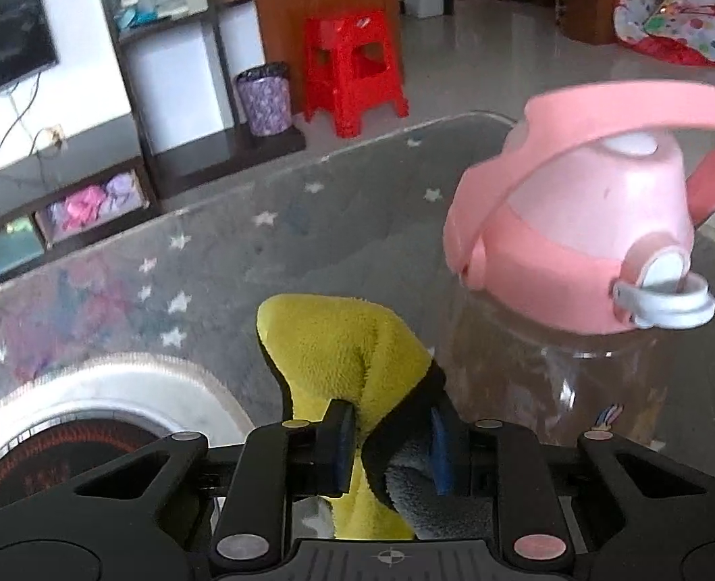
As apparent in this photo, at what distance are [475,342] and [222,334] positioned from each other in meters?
0.249

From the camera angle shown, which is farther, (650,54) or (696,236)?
(650,54)

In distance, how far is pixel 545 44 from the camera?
123.91 inches

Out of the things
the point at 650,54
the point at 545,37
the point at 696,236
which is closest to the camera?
the point at 696,236

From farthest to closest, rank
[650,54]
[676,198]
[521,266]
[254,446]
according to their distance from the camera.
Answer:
1. [650,54]
2. [521,266]
3. [676,198]
4. [254,446]

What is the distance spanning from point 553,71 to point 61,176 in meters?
2.694

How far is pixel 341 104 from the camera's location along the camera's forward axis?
2110 mm

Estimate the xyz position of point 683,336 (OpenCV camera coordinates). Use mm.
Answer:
(247, 36, 325)

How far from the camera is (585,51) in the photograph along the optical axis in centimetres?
299.2

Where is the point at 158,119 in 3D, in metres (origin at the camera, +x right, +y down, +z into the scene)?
(-0.922, -0.774, 2.095)

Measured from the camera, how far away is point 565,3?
3114 millimetres

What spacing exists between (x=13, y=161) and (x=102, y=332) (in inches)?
84.73

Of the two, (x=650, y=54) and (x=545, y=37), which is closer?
(x=650, y=54)

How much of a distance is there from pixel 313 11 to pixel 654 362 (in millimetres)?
2409

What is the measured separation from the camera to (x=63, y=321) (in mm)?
427

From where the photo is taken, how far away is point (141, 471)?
0.281 feet

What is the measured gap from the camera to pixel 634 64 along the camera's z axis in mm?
2769

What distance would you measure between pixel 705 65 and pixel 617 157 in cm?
396.9

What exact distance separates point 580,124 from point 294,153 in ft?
6.974

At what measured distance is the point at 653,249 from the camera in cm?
13.4

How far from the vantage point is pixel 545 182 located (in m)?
0.149

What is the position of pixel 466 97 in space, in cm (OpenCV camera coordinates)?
(55.8, -99.9, 244.0)

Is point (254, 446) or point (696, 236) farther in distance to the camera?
point (696, 236)
